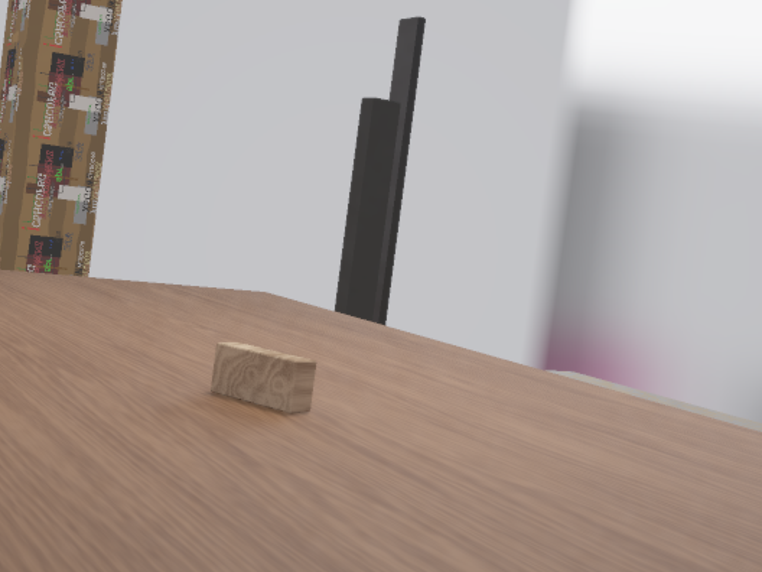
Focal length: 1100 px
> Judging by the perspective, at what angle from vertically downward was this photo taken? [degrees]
87
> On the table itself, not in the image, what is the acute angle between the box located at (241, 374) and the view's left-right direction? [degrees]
35
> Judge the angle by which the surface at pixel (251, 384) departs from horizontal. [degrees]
90
